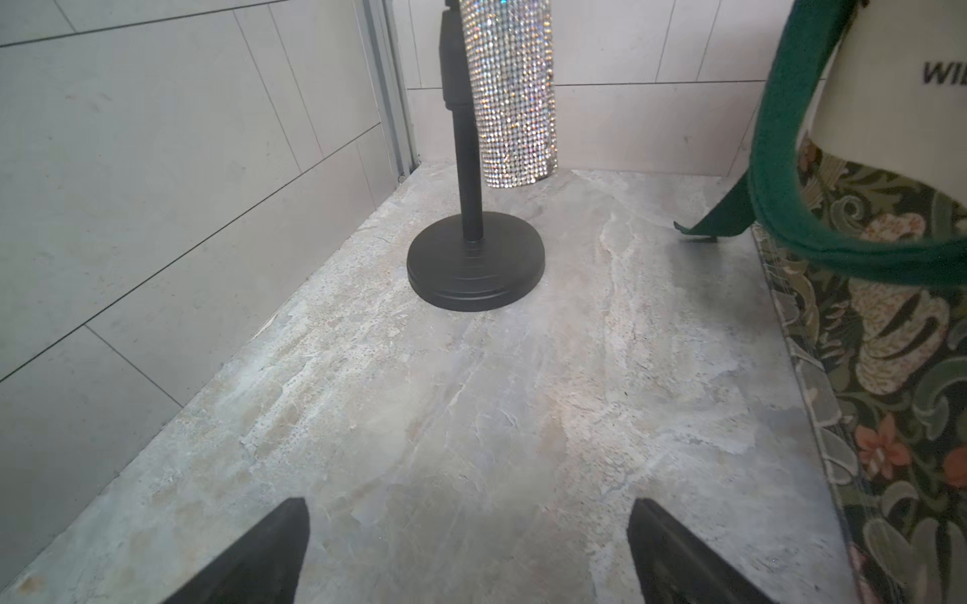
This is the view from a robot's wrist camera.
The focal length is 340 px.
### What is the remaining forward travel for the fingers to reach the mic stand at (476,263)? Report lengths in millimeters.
Estimated 182 mm.

